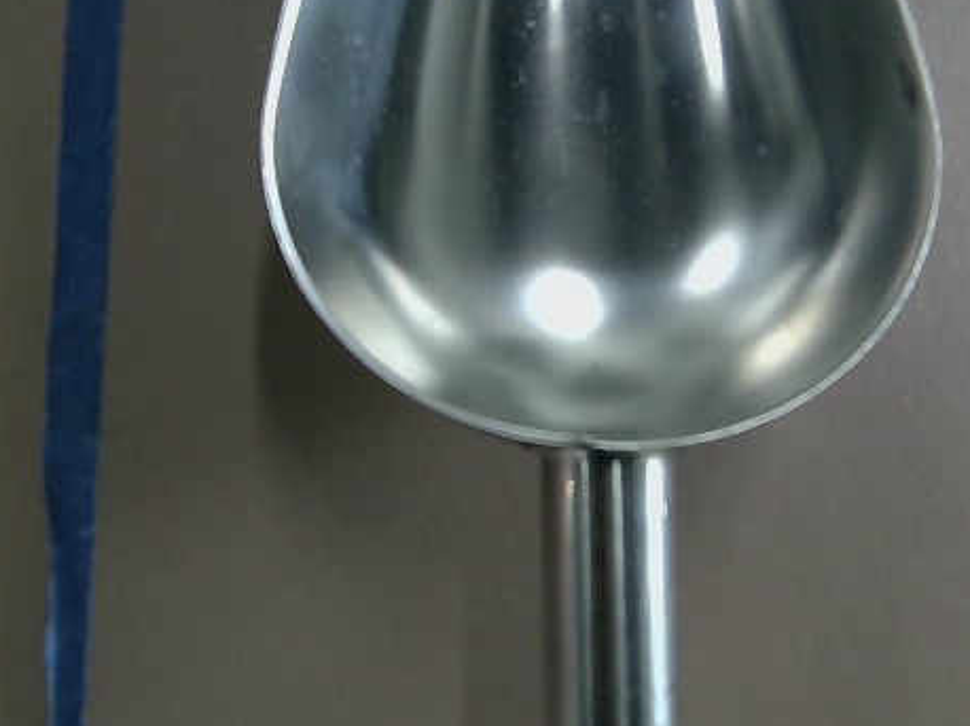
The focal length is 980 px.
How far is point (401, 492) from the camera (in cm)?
18.3
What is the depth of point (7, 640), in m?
0.174
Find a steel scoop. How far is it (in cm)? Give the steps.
Pixel: (600, 123)
Edge pixels: (297, 277), (913, 277)
Apparent size = 913 − 297 = 616 px
Actual size ≈ 9.2 cm
Distance = focal length × actual size ÷ apparent size = 980 × 9.2 ÷ 616 = 14.6 cm
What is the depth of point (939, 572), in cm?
19.5
